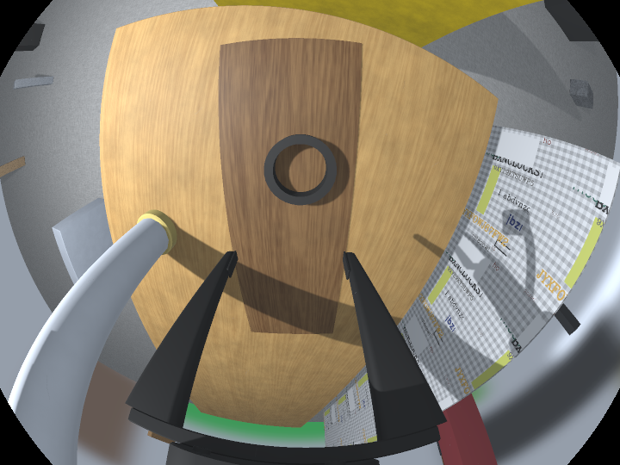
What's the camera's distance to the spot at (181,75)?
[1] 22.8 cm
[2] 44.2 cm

1

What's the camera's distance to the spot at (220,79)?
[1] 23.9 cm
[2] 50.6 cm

1

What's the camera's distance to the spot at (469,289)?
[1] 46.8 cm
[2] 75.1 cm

1

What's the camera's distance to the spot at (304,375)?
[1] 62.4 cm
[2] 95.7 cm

1

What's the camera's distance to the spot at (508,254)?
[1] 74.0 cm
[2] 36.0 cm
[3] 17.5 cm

2

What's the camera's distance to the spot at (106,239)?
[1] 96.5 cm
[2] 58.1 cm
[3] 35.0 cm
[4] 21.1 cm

1

